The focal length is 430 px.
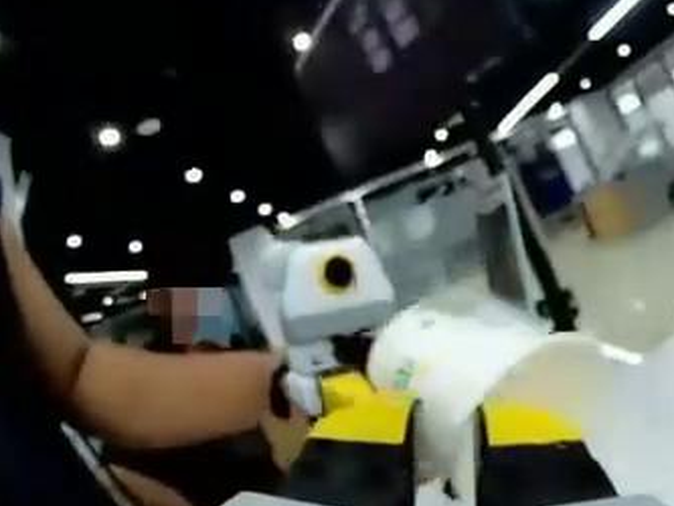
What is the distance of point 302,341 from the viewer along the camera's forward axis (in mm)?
277

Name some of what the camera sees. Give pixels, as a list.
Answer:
- held cup [462,355]

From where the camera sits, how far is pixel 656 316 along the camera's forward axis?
2.466 meters

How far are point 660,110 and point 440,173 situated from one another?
11.376 ft

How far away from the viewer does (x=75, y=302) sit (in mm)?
5550

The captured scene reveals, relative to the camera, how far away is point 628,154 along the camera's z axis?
4.427 m

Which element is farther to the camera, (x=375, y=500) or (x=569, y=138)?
(x=569, y=138)

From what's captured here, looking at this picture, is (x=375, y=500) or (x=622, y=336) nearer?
(x=375, y=500)

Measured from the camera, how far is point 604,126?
4.596 metres

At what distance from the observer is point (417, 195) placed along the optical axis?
21.461ft

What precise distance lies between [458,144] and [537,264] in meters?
6.180

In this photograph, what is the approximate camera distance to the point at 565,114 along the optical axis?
495.5 centimetres

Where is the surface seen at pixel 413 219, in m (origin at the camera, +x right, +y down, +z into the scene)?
(1.179, -0.512, 6.509)

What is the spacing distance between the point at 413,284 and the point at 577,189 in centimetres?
277.1

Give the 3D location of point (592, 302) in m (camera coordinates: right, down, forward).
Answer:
(2.322, 0.513, 3.459)

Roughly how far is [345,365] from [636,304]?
353.5 centimetres

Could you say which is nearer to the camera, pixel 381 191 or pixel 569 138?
pixel 569 138

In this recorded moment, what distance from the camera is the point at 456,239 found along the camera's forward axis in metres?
6.268
